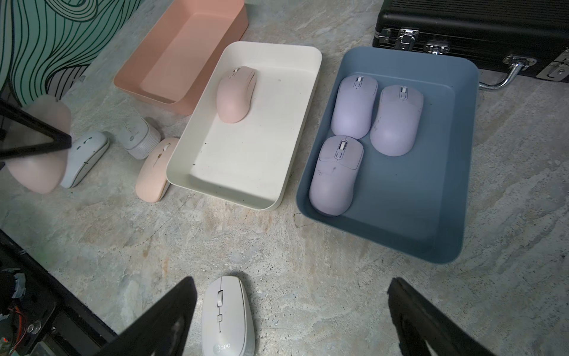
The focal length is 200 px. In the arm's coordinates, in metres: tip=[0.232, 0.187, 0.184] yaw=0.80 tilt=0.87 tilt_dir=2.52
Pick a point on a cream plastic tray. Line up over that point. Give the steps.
Cream plastic tray: at (230, 161)
Where the gripper would land: (312, 275)
Offset right in the picture ≈ -0.133 m
Offset up in the picture ≈ 0.162 m
Picture right, in the arm's axes = (cos(yaw), sin(yaw)) = (cos(0.80), sin(0.80)) = (0.697, 0.717)
Picture up, in the arm's axes = (-sin(yaw), cos(yaw)) = (-0.717, 0.697)
Move = offset right × picture right + offset up × picture up = -0.133 × (0.697, 0.717) + 0.162 × (-0.717, 0.697) = (-0.209, 0.018) m
New position = tip + move = (0.232, 0.187) + (-0.209, 0.018) = (0.023, 0.205) m
Distance to move = √((-0.209)² + 0.018²) = 0.210 m
Already lined up (within 0.02 m)? 0.210 ≥ 0.02, so no
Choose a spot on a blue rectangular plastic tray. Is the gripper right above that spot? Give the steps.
Blue rectangular plastic tray: at (406, 211)
Where the gripper would land: (312, 275)
Offset right in the picture ≈ 0.127 m
Offset up in the picture ≈ 0.075 m
Picture right, in the arm's axes = (cos(yaw), sin(yaw)) = (cos(0.80), sin(0.80)) = (0.697, 0.717)
Picture up, in the arm's axes = (-sin(yaw), cos(yaw)) = (-0.717, 0.697)
Move = offset right × picture right + offset up × picture up = 0.127 × (0.697, 0.717) + 0.075 × (-0.717, 0.697) = (0.035, 0.143) m
New position = tip + move = (0.232, 0.187) + (0.035, 0.143) = (0.267, 0.330) m
Distance to move = √(0.035² + 0.143²) = 0.147 m
Lined up (within 0.02 m)? 0.147 ≥ 0.02, so no
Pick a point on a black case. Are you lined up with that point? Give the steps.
Black case: at (481, 31)
Where the gripper would land: (312, 275)
Offset right in the picture ≈ 0.243 m
Offset up in the picture ≈ 0.288 m
Picture right, in the arm's axes = (cos(yaw), sin(yaw)) = (cos(0.80), sin(0.80)) = (0.697, 0.717)
Picture up, in the arm's axes = (-sin(yaw), cos(yaw)) = (-0.717, 0.697)
Move = offset right × picture right + offset up × picture up = 0.243 × (0.697, 0.717) + 0.288 × (-0.717, 0.697) = (-0.037, 0.375) m
New position = tip + move = (0.232, 0.187) + (-0.037, 0.375) = (0.195, 0.562) m
Distance to move = √((-0.037)² + 0.375²) = 0.377 m
Lined up (within 0.02 m)? 0.377 ≥ 0.02, so no
